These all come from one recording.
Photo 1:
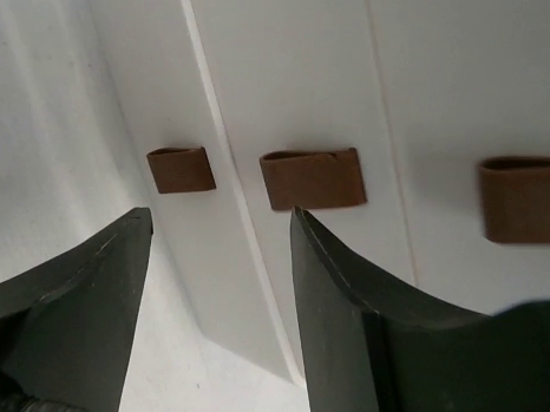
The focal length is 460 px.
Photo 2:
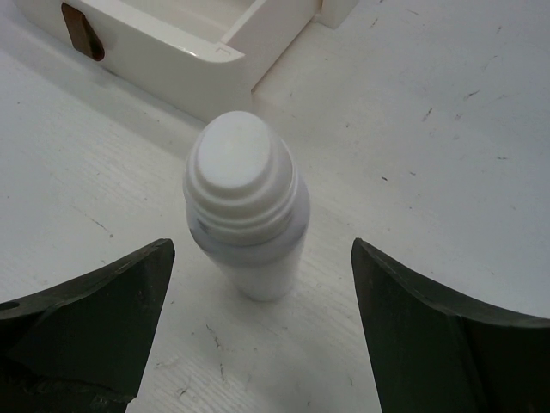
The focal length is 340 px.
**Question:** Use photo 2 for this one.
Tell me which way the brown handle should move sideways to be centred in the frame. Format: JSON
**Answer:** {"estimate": "right"}

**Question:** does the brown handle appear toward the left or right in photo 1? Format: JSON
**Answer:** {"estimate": "right"}

